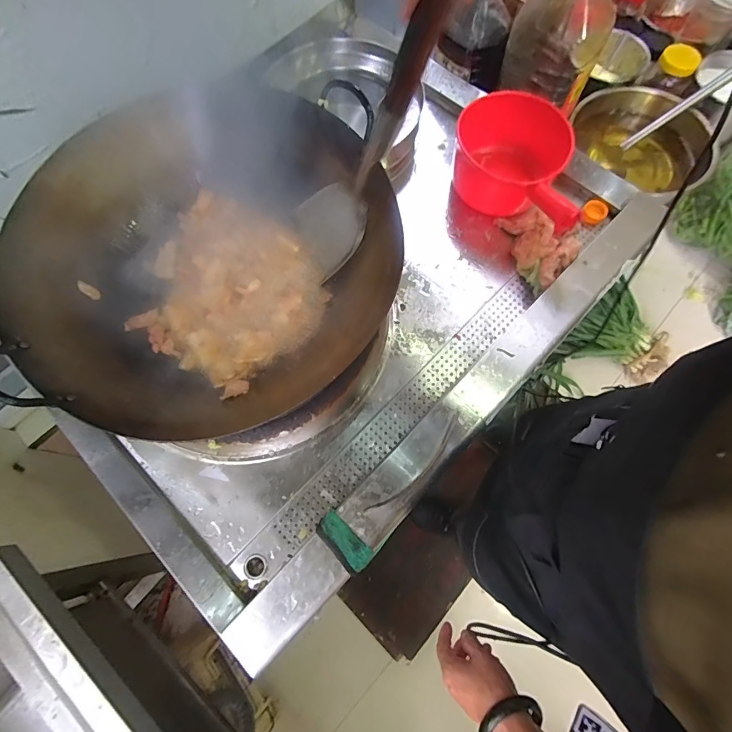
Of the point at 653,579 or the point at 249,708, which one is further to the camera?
the point at 249,708

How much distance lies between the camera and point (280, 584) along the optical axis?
0.503m

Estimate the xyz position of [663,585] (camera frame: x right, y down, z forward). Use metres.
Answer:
(0.143, 0.106, 0.192)

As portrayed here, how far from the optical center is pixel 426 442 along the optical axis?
0.580 m

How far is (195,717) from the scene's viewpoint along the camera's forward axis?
0.645 meters

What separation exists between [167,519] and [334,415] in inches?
10.85

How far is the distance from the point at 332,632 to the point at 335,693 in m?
0.167

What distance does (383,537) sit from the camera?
53.4cm

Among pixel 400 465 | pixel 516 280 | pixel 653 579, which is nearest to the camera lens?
pixel 653 579

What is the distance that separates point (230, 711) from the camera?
0.916 m

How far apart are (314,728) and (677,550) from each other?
1453 millimetres

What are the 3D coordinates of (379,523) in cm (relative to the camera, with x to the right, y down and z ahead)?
(1.7, 21.4, 53.6)

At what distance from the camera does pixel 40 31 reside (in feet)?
1.699

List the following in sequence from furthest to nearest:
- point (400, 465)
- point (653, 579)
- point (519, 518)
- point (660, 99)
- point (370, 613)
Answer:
1. point (370, 613)
2. point (660, 99)
3. point (400, 465)
4. point (519, 518)
5. point (653, 579)

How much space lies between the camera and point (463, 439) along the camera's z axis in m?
0.577

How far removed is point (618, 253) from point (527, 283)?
0.496ft

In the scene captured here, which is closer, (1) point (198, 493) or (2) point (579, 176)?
(1) point (198, 493)

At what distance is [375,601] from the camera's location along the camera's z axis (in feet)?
4.019

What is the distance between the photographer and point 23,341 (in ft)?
1.520

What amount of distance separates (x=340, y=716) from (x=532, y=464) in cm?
128.9

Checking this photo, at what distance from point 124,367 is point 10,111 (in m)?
0.413

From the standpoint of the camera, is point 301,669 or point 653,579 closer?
point 653,579

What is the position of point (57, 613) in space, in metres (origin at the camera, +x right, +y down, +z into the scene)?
(-0.406, 0.326, 0.508)
